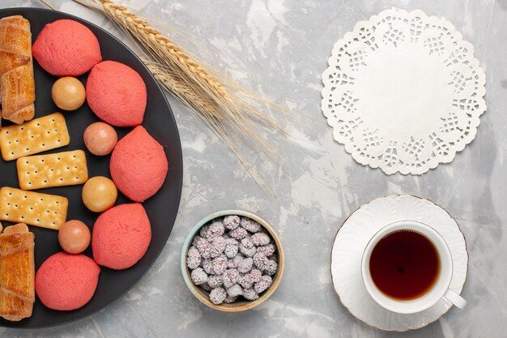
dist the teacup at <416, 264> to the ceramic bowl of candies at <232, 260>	18.8 cm
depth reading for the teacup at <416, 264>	83.6 cm
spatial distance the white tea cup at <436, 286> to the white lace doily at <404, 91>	20.8 cm
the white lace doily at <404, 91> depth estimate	86.9 cm
